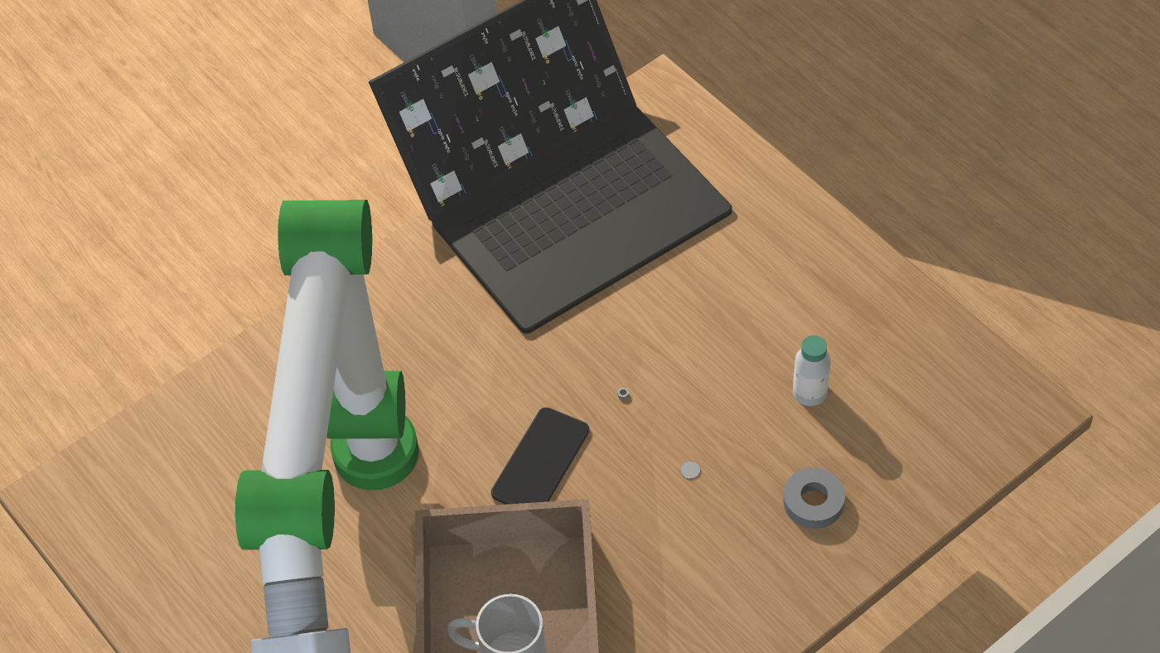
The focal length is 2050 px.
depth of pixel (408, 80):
2.61 m
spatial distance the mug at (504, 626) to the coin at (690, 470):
0.31 m
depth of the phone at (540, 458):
2.46 m
